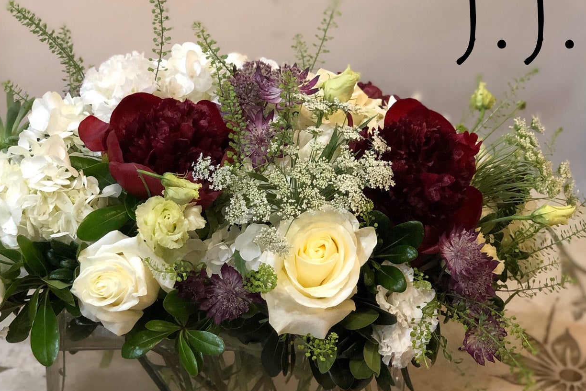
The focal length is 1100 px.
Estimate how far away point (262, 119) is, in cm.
75.0
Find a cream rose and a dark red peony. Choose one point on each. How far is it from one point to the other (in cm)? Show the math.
Cream rose: pixel (318, 271), depth ≈ 70.4 cm
Dark red peony: pixel (430, 171), depth ≈ 72.0 cm
Offset in the image plane ≈ 9.9 cm
Depth offset = 72.0 − 70.4 = 1.6 cm
Distance = √(offset in the image plane² + depth offset²) = √(9.9² + 1.6²) = 10.0 cm
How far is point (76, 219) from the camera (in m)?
0.739
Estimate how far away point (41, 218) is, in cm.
73.3
